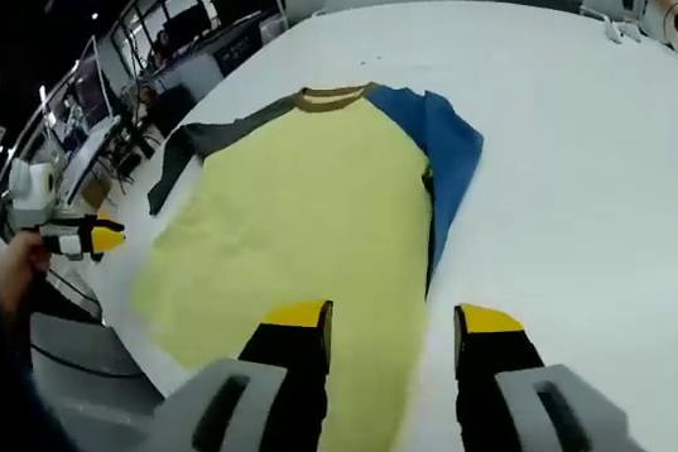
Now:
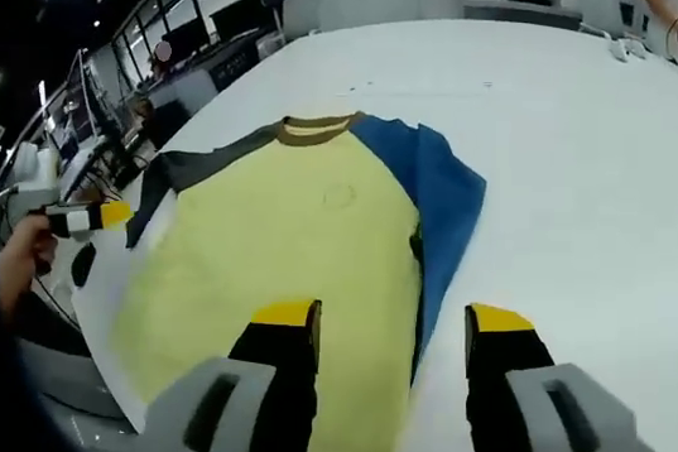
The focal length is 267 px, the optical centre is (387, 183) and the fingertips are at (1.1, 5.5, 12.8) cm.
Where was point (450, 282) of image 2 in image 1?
[453, 220]
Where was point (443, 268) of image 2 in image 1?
[449, 206]
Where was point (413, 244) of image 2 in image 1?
[425, 183]
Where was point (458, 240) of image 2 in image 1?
[461, 183]
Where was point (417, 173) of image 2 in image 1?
[426, 129]
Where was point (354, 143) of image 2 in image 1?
[369, 108]
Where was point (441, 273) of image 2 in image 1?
[447, 211]
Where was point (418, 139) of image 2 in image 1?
[425, 103]
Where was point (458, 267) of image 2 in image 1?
[461, 207]
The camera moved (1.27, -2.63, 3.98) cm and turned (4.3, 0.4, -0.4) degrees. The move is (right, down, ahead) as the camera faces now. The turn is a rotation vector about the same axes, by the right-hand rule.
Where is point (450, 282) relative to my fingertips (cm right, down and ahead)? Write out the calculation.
Same point in image 1: (453, 220)
Lens distortion: too large to triangulate
Estimated depth: about 18.1 cm
Right of the camera: about 4.6 cm
Down from the camera: about 7.2 cm
From the fingertips = (right, down, depth) - fingertips = (4.6, 7.2, 18.1) - (1.1, 5.5, 12.8) = (3.5, 1.7, 5.3) cm
Is that point where the fingertips would close? no
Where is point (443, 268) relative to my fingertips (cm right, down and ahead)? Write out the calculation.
Same point in image 1: (449, 206)
Lens distortion: too large to triangulate
Estimated depth: about 18.1 cm
Right of the camera: about 4.0 cm
Down from the camera: about 6.1 cm
From the fingertips = (right, down, depth) - fingertips = (4.0, 6.1, 18.1) - (1.1, 5.5, 12.8) = (2.9, 0.6, 5.3) cm
Is that point where the fingertips would close? no
